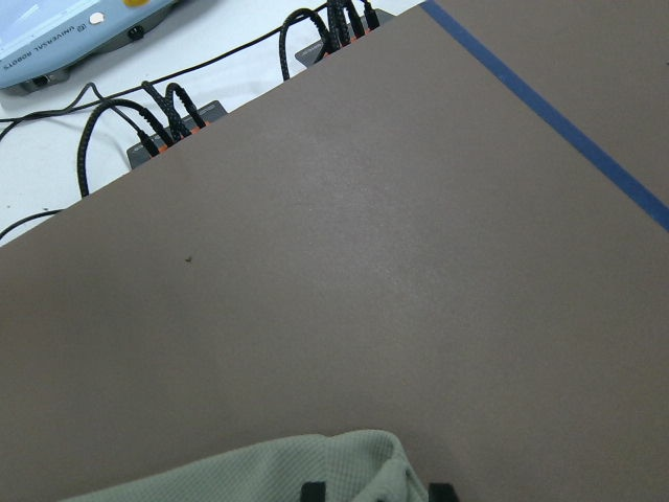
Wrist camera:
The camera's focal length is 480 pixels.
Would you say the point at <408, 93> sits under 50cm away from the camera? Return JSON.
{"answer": true}

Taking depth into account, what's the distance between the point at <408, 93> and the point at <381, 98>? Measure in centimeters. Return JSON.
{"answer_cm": 1.7}

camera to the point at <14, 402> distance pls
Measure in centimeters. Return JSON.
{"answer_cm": 24.9}

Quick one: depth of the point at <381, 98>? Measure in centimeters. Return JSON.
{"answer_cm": 29.9}

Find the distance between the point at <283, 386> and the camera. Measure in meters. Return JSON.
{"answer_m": 0.231}

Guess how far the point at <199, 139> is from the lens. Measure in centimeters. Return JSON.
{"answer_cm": 30.6}

